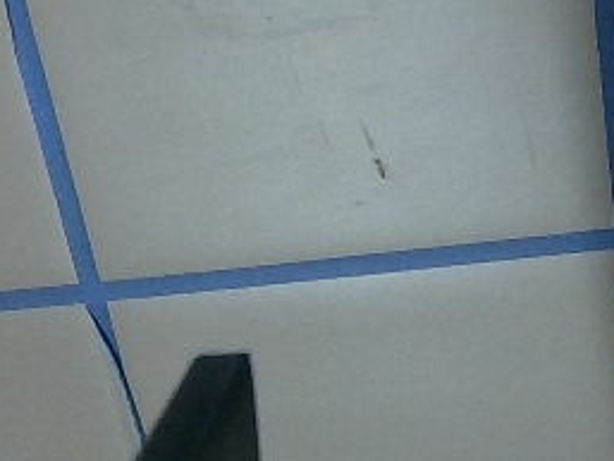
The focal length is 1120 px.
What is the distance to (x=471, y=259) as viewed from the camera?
0.489 meters

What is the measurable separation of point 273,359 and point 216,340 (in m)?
0.027

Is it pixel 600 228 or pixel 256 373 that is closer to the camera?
pixel 600 228

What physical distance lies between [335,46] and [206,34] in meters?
0.053

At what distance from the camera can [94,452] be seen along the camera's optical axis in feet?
1.870

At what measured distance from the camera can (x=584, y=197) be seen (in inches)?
18.38

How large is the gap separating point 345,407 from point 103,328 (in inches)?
4.53

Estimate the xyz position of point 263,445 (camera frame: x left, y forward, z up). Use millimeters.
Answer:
(19, 551, -100)

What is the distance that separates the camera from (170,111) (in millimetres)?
486

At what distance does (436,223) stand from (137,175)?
0.426ft

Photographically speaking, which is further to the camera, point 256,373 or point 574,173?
point 256,373

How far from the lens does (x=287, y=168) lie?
1.598 feet

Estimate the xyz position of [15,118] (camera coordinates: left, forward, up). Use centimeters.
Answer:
(12.2, 50.1, 4.9)

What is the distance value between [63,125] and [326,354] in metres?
0.153

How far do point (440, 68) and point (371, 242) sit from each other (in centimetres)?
8.6

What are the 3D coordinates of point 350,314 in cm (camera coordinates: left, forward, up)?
(-2.0, 51.2, -3.7)

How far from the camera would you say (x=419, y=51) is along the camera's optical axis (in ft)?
1.487

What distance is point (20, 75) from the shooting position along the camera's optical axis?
0.492 metres

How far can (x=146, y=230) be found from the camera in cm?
51.3

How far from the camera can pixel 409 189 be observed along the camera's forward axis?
0.480 metres
